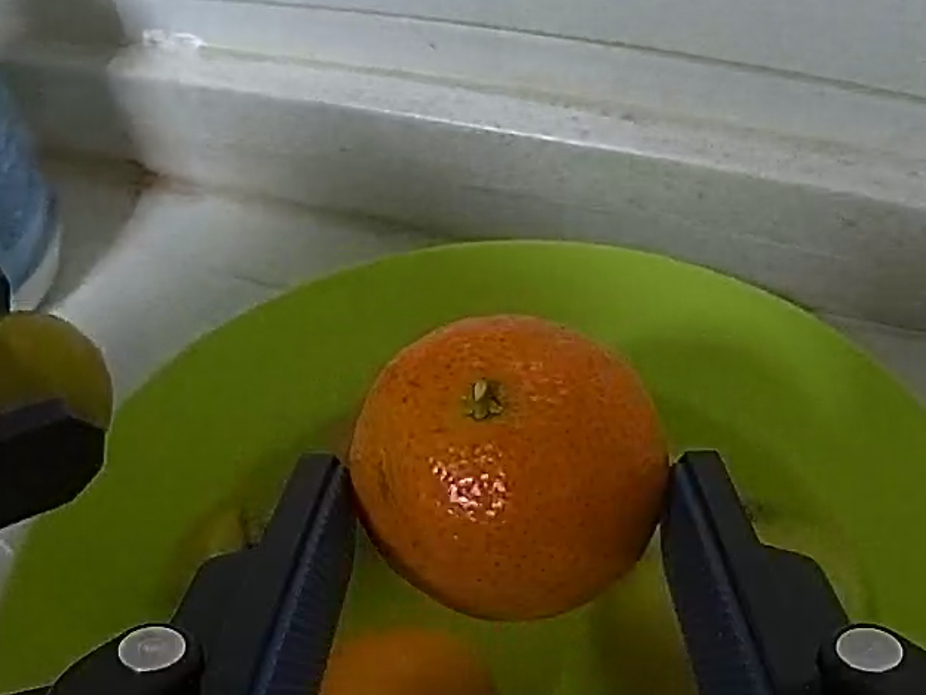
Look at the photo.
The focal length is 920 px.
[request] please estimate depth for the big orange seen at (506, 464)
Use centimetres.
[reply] 10.3
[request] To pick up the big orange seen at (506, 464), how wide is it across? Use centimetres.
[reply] 4.0
